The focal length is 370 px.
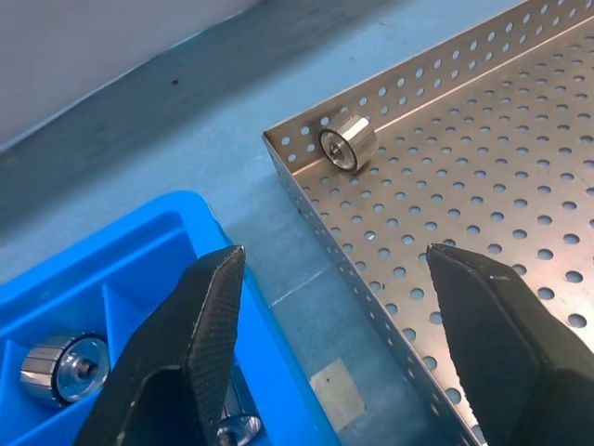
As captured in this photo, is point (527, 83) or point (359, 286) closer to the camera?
point (359, 286)

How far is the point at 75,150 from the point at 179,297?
1.361 ft

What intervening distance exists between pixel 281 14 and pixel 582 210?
445 millimetres

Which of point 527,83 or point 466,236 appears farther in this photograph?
point 527,83

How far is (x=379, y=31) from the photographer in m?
0.38

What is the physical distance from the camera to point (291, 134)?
24.5 centimetres

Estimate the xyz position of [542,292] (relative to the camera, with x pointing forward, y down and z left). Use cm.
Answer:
(17.7, 3.2, -12.2)

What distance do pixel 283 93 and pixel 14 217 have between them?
0.29 metres

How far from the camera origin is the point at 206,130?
346 mm

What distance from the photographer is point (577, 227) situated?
0.19 metres

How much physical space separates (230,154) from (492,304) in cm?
26.4

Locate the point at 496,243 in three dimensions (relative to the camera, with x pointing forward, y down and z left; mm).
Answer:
(193, 9, -107)

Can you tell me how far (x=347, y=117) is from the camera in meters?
0.24

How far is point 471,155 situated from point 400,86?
0.229 ft

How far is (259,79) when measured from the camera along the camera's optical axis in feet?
1.26

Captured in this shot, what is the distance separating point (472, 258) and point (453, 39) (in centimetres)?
22.2

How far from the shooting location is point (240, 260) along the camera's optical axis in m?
0.10

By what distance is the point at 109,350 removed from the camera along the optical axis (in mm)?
157

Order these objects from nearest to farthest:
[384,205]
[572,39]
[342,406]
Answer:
[342,406] < [384,205] < [572,39]

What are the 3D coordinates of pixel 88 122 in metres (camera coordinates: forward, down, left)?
(0.449, -0.130, 0.256)

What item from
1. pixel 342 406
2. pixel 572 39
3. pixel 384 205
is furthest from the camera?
pixel 572 39

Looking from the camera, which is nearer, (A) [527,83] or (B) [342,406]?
(B) [342,406]

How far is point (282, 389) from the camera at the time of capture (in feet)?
0.37
